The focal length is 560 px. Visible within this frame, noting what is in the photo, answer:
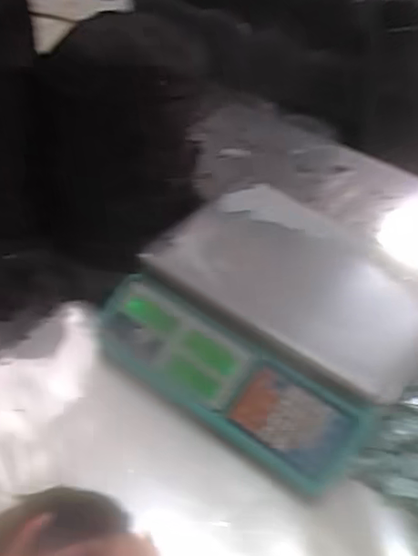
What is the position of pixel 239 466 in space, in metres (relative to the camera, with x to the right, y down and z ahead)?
(0.032, 0.200, 0.575)

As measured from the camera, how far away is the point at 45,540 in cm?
45.4

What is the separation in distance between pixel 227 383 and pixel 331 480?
0.146 meters

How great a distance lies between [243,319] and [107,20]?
44.3 centimetres

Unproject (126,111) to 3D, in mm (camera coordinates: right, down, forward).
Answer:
(-97, -189, 674)

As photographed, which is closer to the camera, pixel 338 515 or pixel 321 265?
pixel 338 515

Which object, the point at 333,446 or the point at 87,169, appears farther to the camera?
the point at 87,169

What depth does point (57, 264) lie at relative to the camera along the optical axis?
30.42 inches

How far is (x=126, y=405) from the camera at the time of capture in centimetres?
62.2

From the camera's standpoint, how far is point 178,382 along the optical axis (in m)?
0.612

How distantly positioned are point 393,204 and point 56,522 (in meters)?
0.739

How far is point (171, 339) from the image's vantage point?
631 mm

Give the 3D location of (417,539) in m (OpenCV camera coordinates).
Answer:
(0.207, 0.259, 0.538)

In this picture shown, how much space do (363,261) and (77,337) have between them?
14.14 inches

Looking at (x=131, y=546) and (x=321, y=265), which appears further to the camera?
(x=321, y=265)

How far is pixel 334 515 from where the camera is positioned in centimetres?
53.7

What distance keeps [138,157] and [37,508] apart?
0.432 metres

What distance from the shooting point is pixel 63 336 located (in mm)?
667

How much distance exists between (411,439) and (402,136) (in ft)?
3.758

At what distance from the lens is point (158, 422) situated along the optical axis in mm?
609

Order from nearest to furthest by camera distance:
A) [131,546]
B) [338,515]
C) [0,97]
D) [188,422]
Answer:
[131,546], [338,515], [188,422], [0,97]

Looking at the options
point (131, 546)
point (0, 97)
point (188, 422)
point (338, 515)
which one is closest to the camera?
point (131, 546)

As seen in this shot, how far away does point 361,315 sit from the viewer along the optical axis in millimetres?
669
